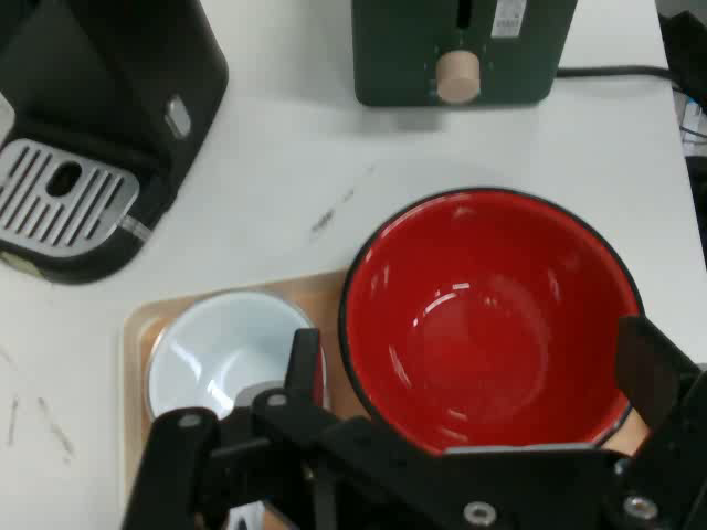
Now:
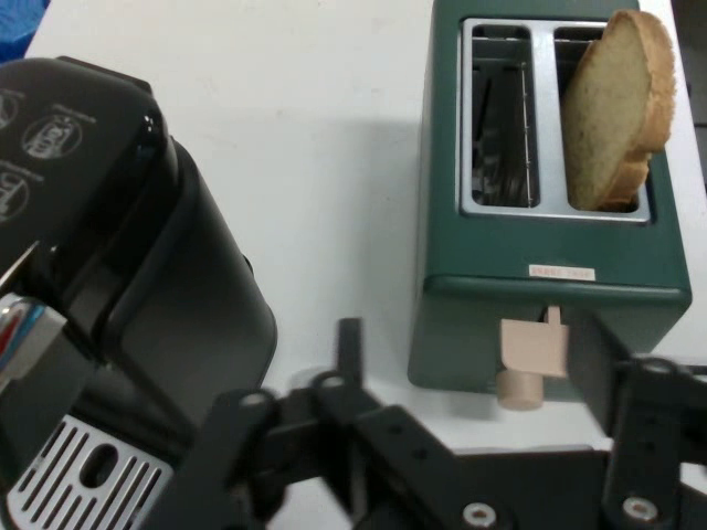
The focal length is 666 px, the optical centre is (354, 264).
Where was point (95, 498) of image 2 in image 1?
[63, 204]
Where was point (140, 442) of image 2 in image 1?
[103, 156]
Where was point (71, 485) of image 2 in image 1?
[39, 196]
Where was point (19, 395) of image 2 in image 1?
out of view
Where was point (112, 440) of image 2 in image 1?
[74, 157]
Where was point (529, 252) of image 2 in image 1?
out of view
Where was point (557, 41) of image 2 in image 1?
out of view
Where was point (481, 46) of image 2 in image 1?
out of view
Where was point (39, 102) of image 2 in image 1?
out of view
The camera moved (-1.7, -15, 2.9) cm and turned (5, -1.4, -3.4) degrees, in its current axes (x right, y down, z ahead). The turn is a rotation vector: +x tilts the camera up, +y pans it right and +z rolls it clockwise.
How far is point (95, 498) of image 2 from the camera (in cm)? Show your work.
Match in image 1: (63, 204)
Lens distortion: small
Without the rotation = (63, 204) rotated by (-5, 1.4, 3.4) degrees = (86, 246)
Disparity in y = 246 - 498 = -252 px
Pixels from centre = 246 - 264 = -18 px
Depth = (focal length × move down - pixels from centre × move ahead) / disparity = (666 × (-15) - (-18) × 2.9) / (-252) = (-9990 - (-52.2)) / (-252) = -9937.8 / (-252) = 39.4 cm
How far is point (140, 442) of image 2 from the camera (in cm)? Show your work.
Match in image 1: (103, 156)
Lens distortion: small
Without the rotation = (103, 156) rotated by (-5, 1.4, 3.4) degrees = (129, 202)
Disparity in y = 202 - 442 = -240 px
Pixels from centre = 202 - 264 = -62 px
Depth = (focal length × move down - pixels from centre × move ahead) / disparity = (666 × (-15) - (-62) × 2.9) / (-240) = (-9990 - (-179.8)) / (-240) = -9810.2 / (-240) = 40.9 cm
